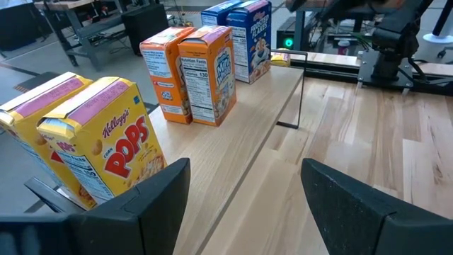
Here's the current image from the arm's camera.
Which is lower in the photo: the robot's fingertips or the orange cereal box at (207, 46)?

the robot's fingertips

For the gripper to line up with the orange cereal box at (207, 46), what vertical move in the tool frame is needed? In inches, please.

2.2 up

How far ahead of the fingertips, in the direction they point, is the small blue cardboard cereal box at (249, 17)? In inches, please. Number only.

11.0

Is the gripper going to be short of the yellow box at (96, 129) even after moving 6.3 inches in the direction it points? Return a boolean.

false

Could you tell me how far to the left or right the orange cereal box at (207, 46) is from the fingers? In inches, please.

1.4 to the left

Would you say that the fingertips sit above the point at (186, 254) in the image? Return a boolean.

true

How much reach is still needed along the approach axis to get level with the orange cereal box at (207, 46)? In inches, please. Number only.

7.0

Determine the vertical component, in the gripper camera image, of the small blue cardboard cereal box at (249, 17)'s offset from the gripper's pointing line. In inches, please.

3.8 up

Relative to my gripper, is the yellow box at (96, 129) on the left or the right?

left

